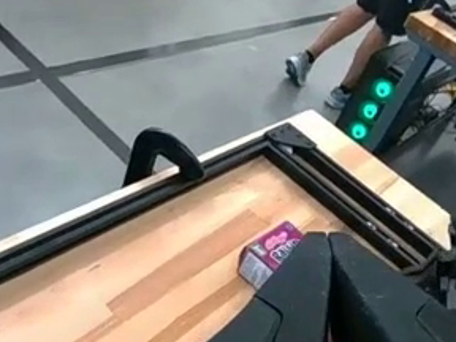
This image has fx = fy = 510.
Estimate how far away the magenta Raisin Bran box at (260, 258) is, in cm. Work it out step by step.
Real span ≈ 8.4 cm
Endpoints: (242, 277), (293, 225)
Span in the image = √((293 − 242)² + (277 − 225)²) = 73 px
Distance = focal length × real span ÷ span in the image = 510 × 8.4 ÷ 73 = 58.7 cm
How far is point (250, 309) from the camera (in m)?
0.07
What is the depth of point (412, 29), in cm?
163.7
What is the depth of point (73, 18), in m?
2.52
